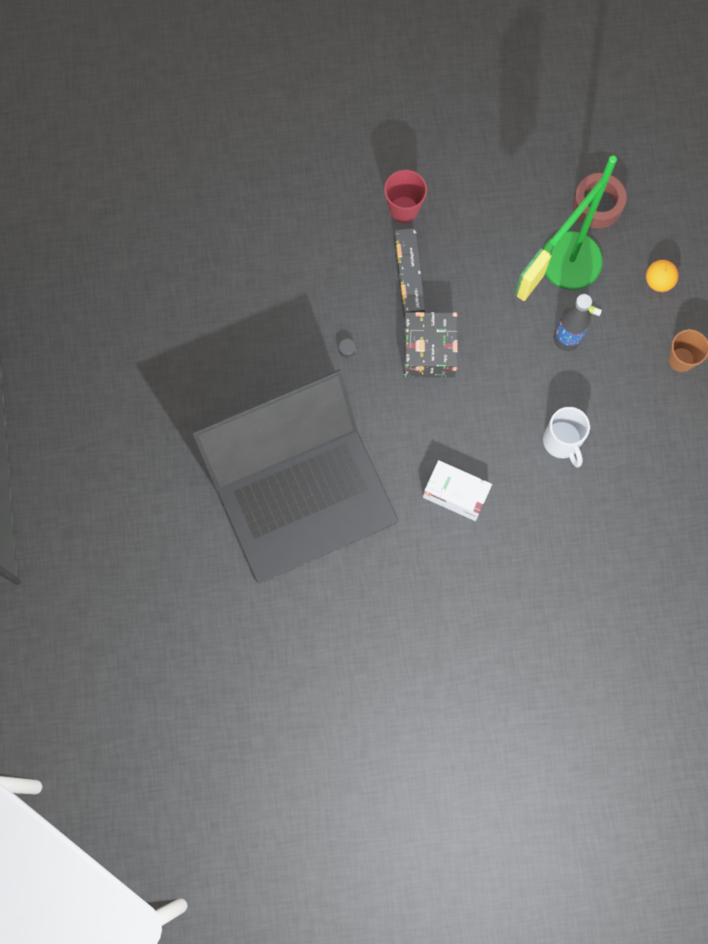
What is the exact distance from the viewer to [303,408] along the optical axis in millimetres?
2928

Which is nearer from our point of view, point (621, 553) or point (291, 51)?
point (621, 553)

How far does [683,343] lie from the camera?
3.081 meters

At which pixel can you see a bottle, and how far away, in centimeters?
(573, 324), 295.6 centimeters

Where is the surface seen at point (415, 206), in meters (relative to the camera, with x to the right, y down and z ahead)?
(0.133, -0.574, 3.068)

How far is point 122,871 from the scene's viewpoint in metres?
2.844

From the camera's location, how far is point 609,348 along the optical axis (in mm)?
3106

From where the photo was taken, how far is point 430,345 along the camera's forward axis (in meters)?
3.019

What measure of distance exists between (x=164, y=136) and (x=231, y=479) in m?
0.824

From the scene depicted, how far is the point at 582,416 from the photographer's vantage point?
2969 mm

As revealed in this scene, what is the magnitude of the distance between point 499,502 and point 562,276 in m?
0.531

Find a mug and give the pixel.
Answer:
[566,434]

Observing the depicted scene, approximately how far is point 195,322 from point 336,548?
23.35 inches

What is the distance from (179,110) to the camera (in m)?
3.235

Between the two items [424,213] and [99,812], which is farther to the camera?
[424,213]

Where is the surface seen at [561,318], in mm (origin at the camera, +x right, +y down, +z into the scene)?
(438, -324, 2991)

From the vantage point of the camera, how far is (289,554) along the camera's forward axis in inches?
117.49

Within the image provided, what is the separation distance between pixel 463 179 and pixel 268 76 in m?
0.511

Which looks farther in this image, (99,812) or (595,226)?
(595,226)
